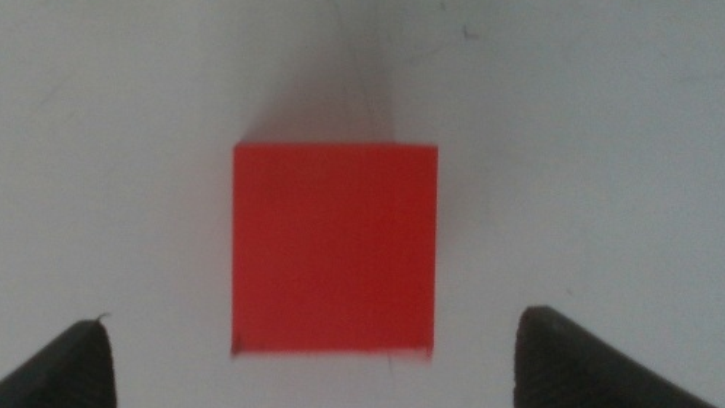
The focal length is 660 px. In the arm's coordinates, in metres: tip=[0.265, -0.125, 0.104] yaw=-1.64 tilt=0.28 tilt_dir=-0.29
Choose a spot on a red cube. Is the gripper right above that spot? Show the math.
Red cube: at (334, 251)
Where the gripper would land: (308, 303)
Offset right in the image ≈ 0.006 m
Offset up in the image ≈ 0.011 m
Image right, in the arm's axes = (cos(yaw), sin(yaw)) = (cos(-1.64), sin(-1.64)) = (-0.069, -0.998)
Image up, in the arm's axes = (-sin(yaw), cos(yaw)) = (0.998, -0.069)
Move = offset right × image right + offset up × image up = 0.006 × (-0.069, -0.998) + 0.011 × (0.998, -0.069) = (0.011, -0.007) m
New position = tip + move = (0.265, -0.125) + (0.011, -0.007) = (0.276, -0.132) m
Length of the move = √(0.011² + (-0.007)²) = 0.013 m
Lined up (within 0.02 m)? 0.013 < 0.02, so yes
